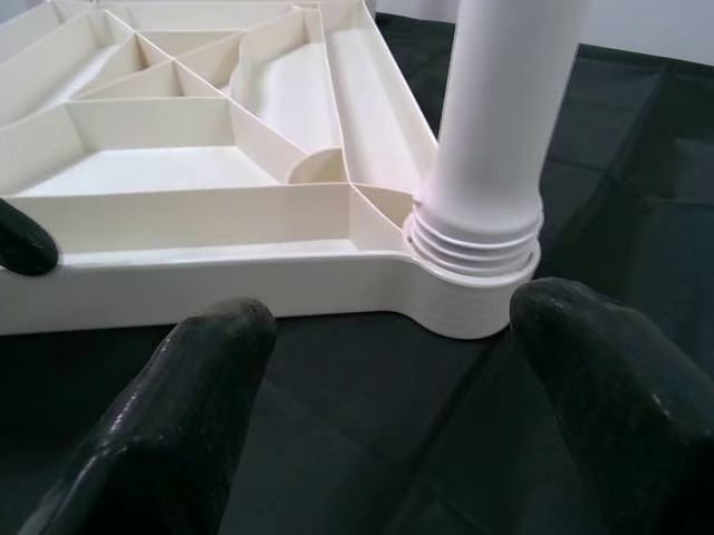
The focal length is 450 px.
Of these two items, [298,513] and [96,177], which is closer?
[298,513]

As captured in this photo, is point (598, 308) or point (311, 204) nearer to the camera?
point (598, 308)

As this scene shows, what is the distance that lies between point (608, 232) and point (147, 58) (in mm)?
351

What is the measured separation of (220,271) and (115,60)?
0.851 feet

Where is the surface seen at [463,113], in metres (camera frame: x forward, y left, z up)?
(0.144, -0.034, 0.047)

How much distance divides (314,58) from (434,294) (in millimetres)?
303

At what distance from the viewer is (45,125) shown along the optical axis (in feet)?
0.853

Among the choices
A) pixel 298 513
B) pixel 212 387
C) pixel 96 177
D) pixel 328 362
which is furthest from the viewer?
pixel 96 177

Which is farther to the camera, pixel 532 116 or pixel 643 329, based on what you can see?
pixel 532 116

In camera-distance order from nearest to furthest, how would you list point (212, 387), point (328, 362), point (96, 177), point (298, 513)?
point (212, 387) < point (298, 513) < point (328, 362) < point (96, 177)

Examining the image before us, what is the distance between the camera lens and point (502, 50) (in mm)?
128

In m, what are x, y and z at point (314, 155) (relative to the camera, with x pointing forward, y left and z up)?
(0.224, 0.022, 0.052)

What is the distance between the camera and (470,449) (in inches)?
5.70

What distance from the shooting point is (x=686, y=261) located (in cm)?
21.1

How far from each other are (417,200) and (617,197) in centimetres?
14.8

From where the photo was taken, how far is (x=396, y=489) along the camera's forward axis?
5.29 inches

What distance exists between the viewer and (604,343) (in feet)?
0.229

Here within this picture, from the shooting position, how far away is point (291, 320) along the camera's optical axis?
0.185 metres

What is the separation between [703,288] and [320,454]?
0.179m

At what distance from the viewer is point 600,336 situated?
7.1 cm

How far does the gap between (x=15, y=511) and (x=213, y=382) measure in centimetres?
10.6

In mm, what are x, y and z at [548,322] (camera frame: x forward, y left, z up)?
(86, -37, -12)

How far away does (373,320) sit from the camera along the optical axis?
18.7 cm
